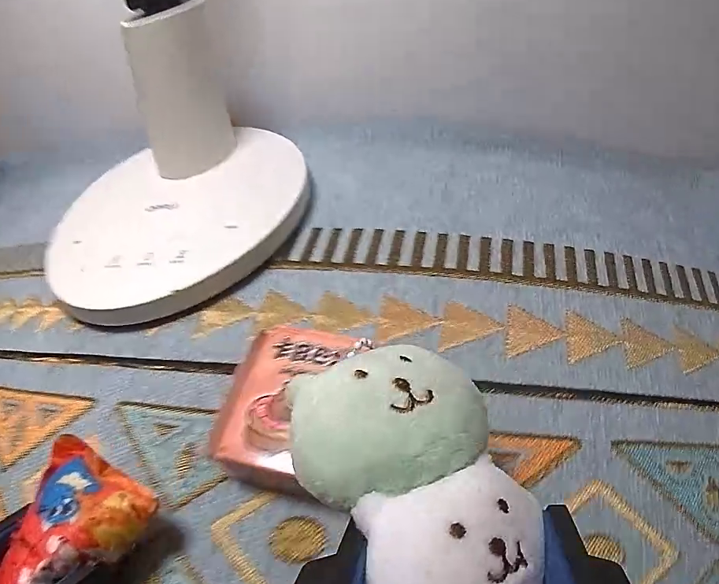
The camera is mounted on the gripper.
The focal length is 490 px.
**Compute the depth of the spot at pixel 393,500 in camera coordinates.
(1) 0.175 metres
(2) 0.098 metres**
2

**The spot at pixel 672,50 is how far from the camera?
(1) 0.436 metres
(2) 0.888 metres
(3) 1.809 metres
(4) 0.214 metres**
4

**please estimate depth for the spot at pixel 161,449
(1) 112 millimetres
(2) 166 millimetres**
2

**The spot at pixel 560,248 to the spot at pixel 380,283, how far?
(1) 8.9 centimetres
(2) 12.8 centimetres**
1

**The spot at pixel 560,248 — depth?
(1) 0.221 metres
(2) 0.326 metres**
1

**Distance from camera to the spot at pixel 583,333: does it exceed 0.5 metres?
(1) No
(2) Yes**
1

